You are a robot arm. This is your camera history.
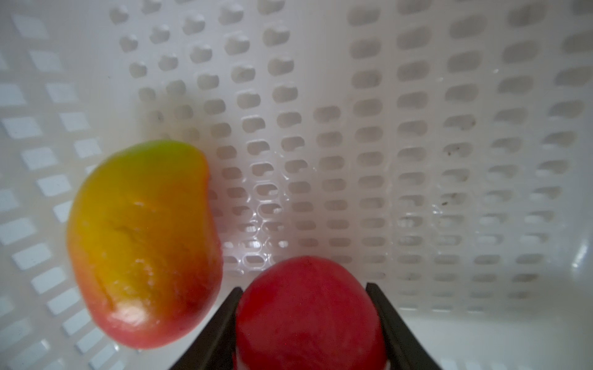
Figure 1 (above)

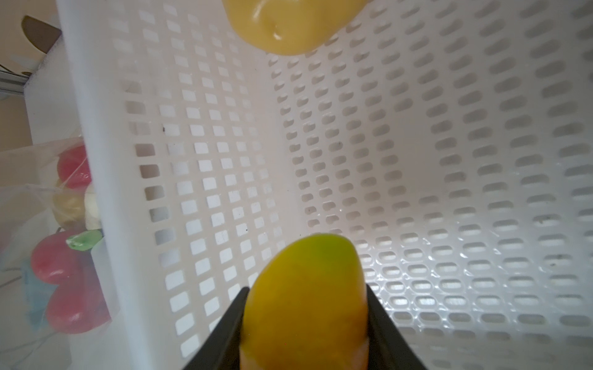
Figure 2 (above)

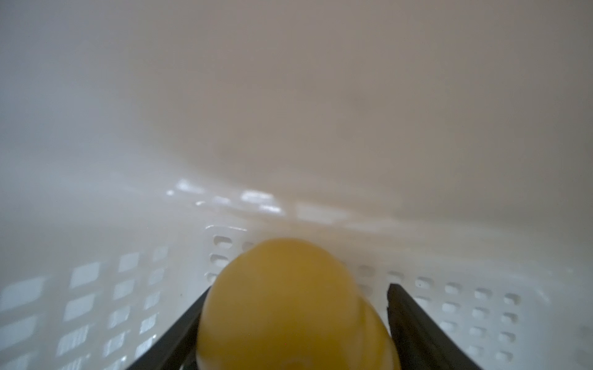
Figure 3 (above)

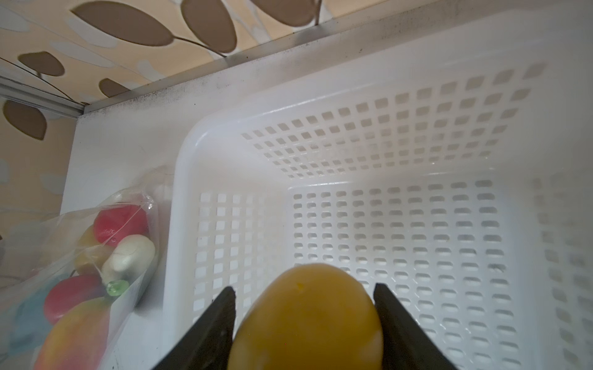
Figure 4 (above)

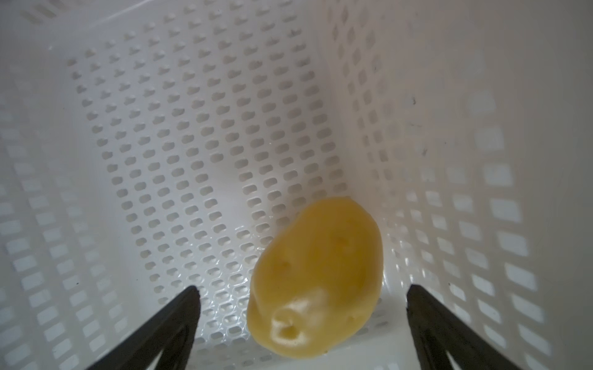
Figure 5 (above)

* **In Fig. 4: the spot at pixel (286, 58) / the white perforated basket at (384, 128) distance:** 7.5 in
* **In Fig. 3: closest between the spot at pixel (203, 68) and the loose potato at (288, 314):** The loose potato at (288, 314)
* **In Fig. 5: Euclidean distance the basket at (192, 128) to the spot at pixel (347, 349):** 7.7 in
